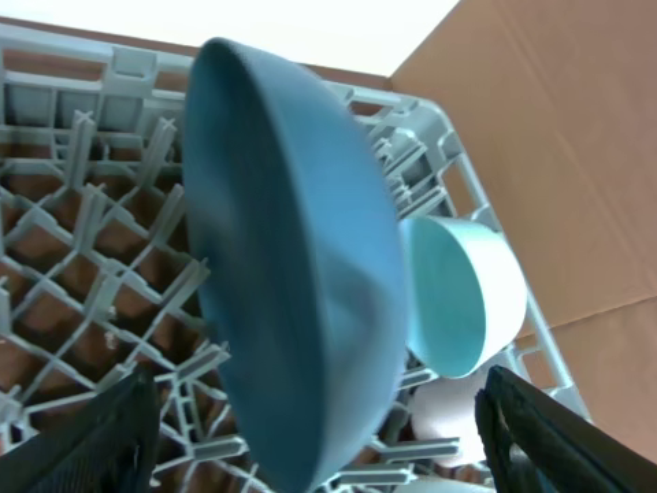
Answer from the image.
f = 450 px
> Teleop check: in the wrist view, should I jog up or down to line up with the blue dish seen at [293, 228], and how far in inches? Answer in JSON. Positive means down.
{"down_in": -0.7}
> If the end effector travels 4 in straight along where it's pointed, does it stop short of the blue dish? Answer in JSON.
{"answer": false}
